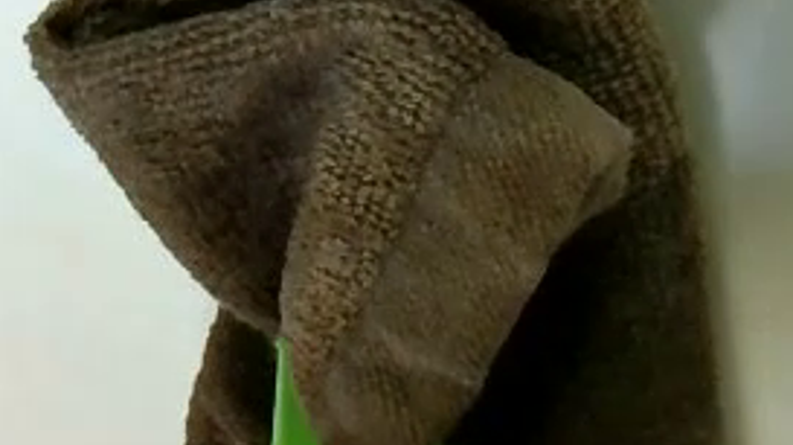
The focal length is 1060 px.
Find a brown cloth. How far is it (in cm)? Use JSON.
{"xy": [379, 85], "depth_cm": 11.4}
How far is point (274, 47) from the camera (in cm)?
12.0
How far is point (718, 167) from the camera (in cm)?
13.6
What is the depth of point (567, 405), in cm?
13.6
